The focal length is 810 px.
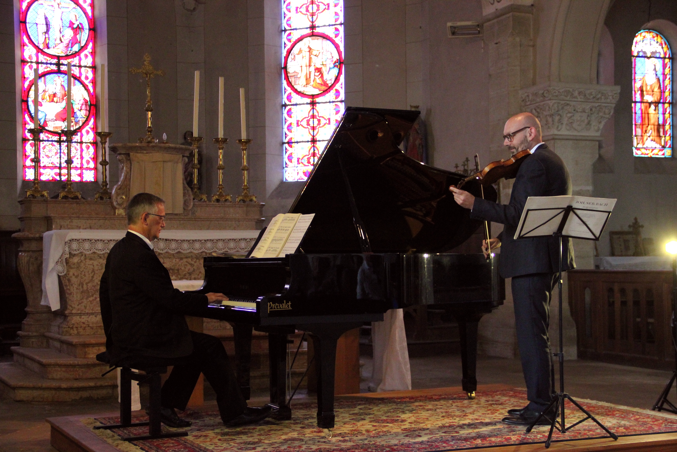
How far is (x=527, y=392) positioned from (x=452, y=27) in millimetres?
6147

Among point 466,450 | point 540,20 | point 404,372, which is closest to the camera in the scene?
point 466,450

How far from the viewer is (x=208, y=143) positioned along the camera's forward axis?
1198 cm

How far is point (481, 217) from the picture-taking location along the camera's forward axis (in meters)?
4.22

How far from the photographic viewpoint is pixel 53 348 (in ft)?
22.9

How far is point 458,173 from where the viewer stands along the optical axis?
4.99 m

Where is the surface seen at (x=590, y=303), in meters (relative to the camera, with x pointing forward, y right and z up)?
(8.59, 2.68, -0.82)

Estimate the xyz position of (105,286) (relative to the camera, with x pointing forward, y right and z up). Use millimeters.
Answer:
(4387, -1262, -326)

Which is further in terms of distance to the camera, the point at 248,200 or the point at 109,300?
the point at 248,200

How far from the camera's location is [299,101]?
12258mm

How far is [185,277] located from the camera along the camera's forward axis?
700cm

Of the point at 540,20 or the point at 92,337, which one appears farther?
the point at 540,20

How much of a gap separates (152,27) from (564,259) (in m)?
9.18

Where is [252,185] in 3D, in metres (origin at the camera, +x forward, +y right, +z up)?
(12.02, -1.28, 0.60)

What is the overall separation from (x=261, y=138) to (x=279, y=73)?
1066 millimetres

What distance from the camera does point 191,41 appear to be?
12141 millimetres

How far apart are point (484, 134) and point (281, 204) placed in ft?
11.0

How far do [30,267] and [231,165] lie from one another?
501 cm

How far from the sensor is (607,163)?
40.1 feet

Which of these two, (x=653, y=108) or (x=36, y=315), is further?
(x=653, y=108)

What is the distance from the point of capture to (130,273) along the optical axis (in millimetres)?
4062

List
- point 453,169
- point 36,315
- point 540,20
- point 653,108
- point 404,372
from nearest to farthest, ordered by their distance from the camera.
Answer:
point 404,372
point 36,315
point 540,20
point 453,169
point 653,108

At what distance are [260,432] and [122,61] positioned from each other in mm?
8558
